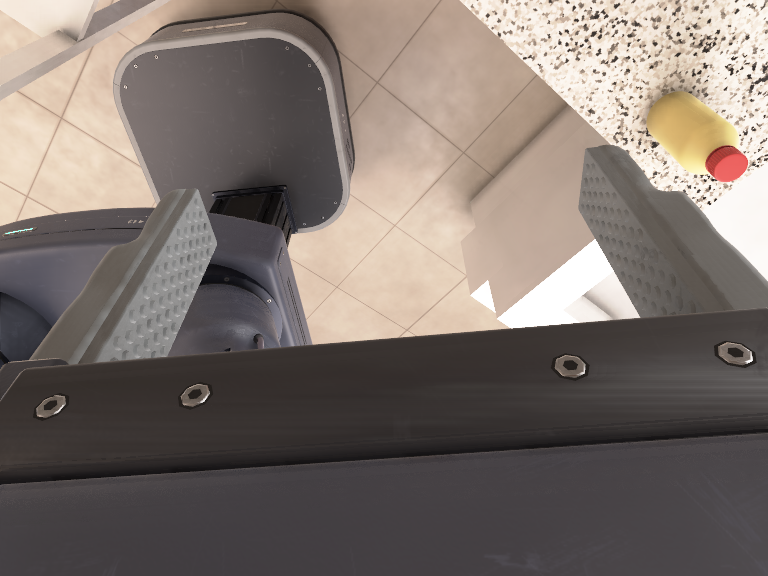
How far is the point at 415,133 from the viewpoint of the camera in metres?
1.461

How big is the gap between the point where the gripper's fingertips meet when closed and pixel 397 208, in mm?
1455

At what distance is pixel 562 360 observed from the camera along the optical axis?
7.2 centimetres

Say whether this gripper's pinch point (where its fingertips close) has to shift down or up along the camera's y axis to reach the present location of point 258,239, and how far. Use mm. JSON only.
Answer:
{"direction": "up", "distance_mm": 29}

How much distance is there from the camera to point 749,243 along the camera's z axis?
1424 mm

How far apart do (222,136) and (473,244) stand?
0.674 m

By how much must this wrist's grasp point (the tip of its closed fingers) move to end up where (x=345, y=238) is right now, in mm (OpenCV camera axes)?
(-120, -125, 1505)

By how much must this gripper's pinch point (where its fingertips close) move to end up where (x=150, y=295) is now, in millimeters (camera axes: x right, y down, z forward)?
(-55, 28, -37)

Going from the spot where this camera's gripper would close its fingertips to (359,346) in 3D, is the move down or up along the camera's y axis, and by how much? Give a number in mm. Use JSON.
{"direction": "down", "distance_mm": 35}

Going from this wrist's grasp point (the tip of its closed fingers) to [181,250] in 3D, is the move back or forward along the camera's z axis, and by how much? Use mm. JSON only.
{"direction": "back", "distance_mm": 19}

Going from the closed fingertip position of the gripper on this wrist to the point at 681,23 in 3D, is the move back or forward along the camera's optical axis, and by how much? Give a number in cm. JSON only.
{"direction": "forward", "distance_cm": 36.0}

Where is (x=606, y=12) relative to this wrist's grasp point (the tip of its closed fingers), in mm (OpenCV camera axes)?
(210, -235, 355)

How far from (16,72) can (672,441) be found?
69.8 centimetres

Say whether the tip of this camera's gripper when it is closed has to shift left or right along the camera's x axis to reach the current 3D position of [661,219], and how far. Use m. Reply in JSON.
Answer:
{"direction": "right", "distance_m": 0.058}

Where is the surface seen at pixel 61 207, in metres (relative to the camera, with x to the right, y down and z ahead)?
(-0.958, -0.239, 1.613)

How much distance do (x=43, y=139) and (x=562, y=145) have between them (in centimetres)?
137.6

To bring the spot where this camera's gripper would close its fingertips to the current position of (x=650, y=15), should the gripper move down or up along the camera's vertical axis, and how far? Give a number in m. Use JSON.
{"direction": "up", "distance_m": 0.233}

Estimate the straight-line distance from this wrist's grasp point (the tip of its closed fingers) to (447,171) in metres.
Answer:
1.409

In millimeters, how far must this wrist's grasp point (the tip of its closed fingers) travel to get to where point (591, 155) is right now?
57

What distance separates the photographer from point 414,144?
148.0 centimetres
